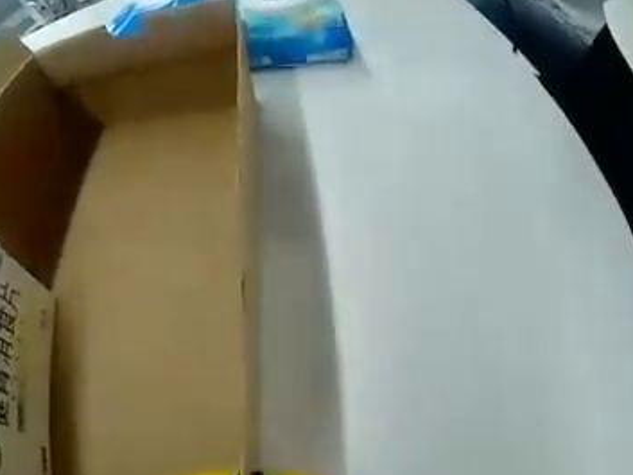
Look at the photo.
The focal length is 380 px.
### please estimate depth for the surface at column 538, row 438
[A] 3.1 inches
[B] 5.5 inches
[B]

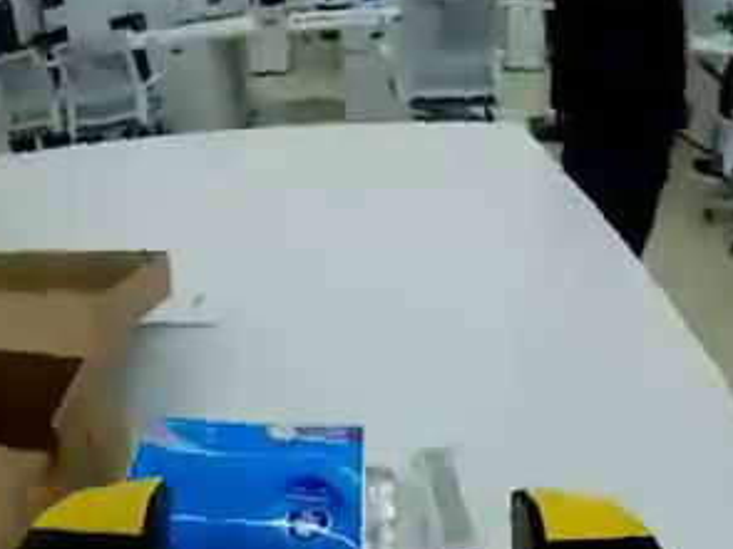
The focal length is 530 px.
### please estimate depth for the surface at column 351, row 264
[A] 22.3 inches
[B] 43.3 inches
[A]

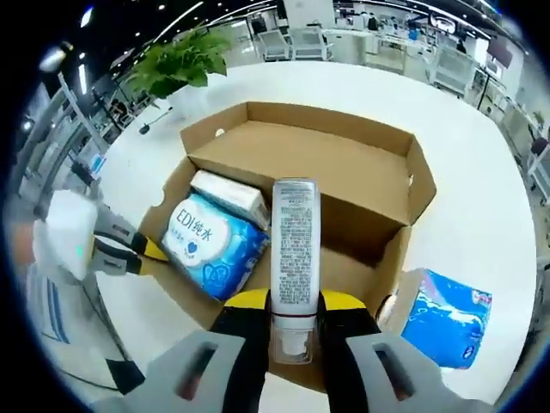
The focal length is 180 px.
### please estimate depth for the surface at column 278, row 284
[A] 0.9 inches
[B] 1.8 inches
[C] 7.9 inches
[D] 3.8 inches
[D]

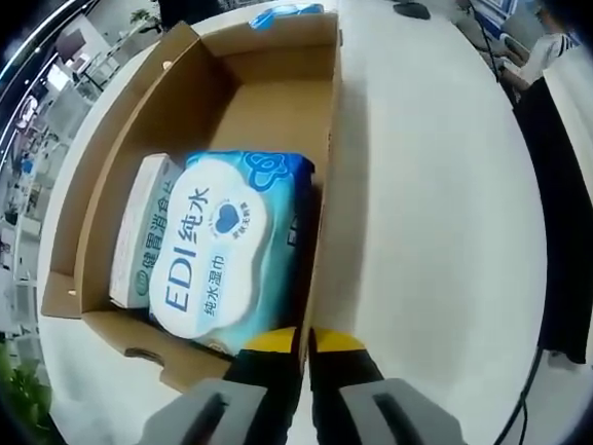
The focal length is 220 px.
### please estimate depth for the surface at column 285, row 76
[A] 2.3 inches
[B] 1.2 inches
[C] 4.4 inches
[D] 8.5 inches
[D]

